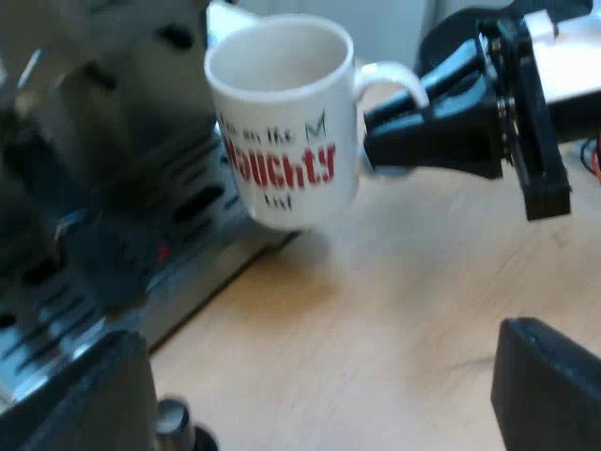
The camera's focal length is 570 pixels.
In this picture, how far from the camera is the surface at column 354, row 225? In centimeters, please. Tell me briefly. The depth of the surface at column 354, row 225 is 53.8cm.
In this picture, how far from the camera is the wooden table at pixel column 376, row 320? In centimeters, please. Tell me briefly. The depth of the wooden table at pixel column 376, row 320 is 46.3cm.
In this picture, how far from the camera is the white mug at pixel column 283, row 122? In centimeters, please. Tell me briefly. The depth of the white mug at pixel column 283, row 122 is 28.6cm.
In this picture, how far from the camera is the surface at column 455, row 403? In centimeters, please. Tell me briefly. The depth of the surface at column 455, row 403 is 41.6cm.
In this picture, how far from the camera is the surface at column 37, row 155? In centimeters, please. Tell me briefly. The depth of the surface at column 37, row 155 is 27.8cm.
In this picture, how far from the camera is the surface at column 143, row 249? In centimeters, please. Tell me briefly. The depth of the surface at column 143, row 249 is 43.2cm.
